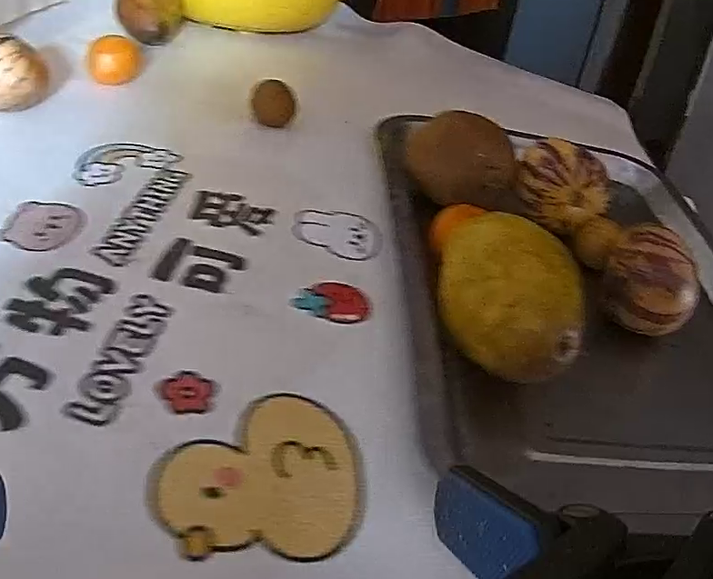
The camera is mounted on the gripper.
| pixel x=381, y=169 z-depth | 15 inches |
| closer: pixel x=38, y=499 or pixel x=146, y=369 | pixel x=38, y=499 |
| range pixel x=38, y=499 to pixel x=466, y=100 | 17 inches |
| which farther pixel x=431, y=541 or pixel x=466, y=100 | pixel x=466, y=100 |
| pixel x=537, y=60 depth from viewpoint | 75 inches |
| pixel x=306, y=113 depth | 16 inches |
